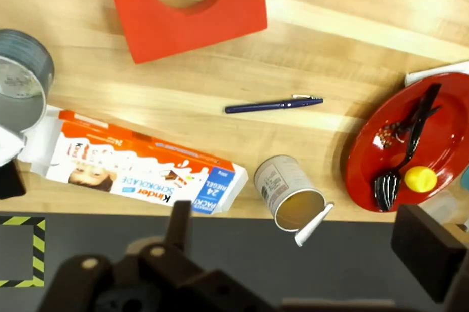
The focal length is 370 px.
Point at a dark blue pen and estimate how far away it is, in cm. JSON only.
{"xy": [301, 100], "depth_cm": 51.2}
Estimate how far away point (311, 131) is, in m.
0.56
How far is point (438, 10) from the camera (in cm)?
49.6
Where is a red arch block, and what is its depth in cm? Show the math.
Location: (167, 30)
Edge pixels: (124, 28), (264, 28)
Apparent size = 264 - 124 = 140 px
True size: about 14.9 cm
Depth = focal length * true size / apparent size = 370 * 14.9 / 140 = 39.4 cm
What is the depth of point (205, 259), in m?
1.99
